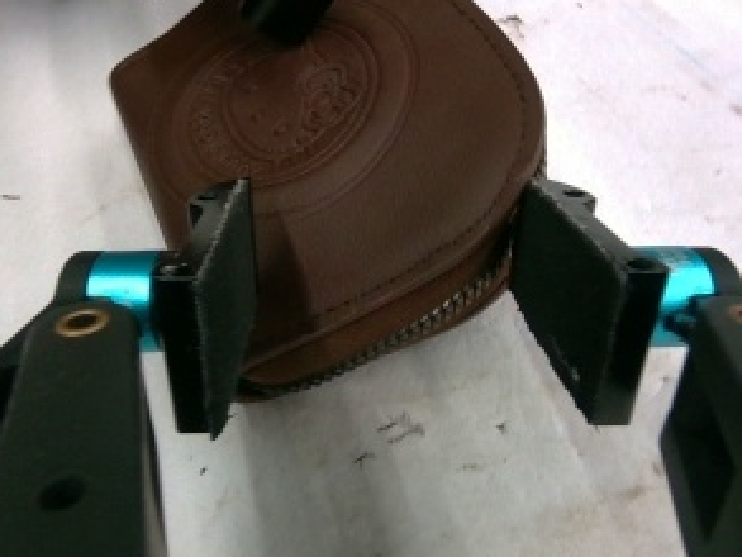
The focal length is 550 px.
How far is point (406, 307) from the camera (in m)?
0.09
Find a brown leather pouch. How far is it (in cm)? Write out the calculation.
Location: (376, 120)
Edges: (162, 231), (531, 75)
Apparent size = sqrt((531 - 162)^2 + (231 - 75)^2) = 401 px
True size ≈ 8.1 cm
Depth = focal length * true size / apparent size = 550 * 8.1 / 401 = 11.1 cm
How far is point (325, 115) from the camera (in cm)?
11.1
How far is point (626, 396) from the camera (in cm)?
7.6
